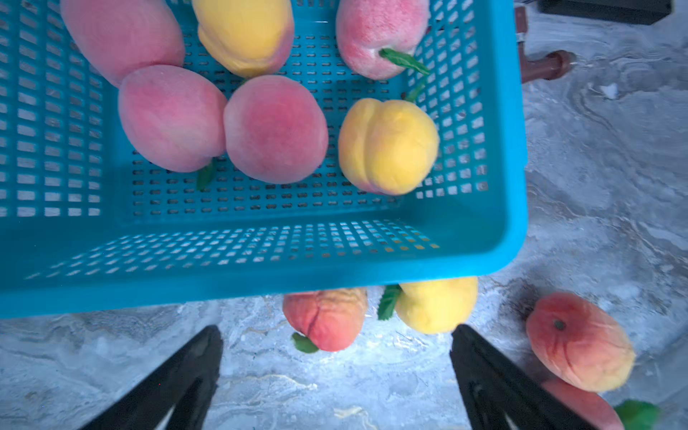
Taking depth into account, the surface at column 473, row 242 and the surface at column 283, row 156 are 13.8 cm apart.
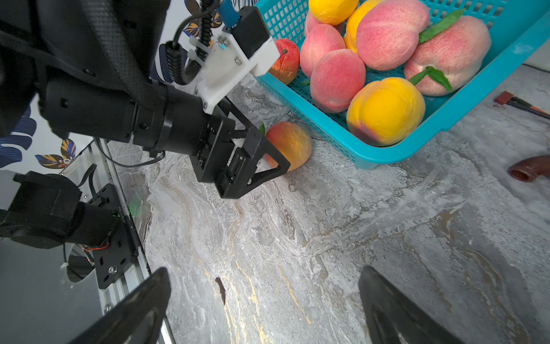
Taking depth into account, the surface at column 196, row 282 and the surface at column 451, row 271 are 30.6 cm apart.
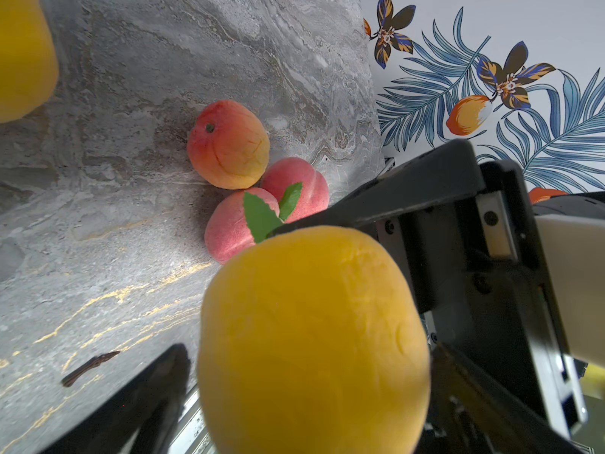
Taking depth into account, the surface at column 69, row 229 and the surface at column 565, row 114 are 73.1 cm apart.
